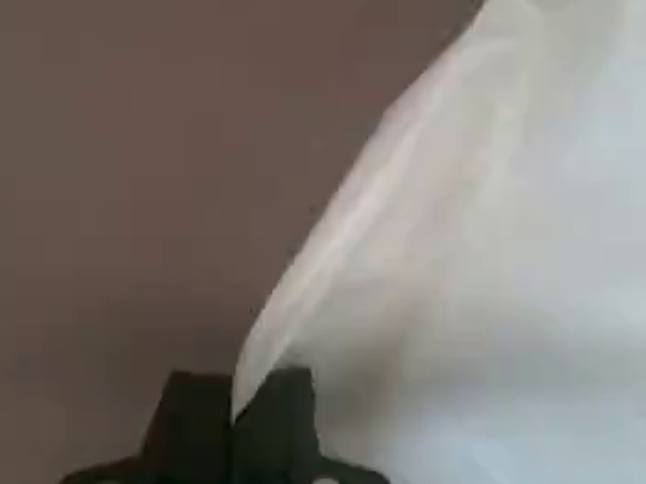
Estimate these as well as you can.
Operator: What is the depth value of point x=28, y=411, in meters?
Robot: roughly 0.207 m
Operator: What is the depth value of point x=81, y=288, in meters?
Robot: roughly 0.208 m
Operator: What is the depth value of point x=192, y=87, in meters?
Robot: roughly 0.209 m
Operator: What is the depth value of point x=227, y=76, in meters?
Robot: roughly 0.208 m
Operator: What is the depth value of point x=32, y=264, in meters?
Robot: roughly 0.211 m
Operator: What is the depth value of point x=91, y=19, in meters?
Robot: roughly 0.214 m
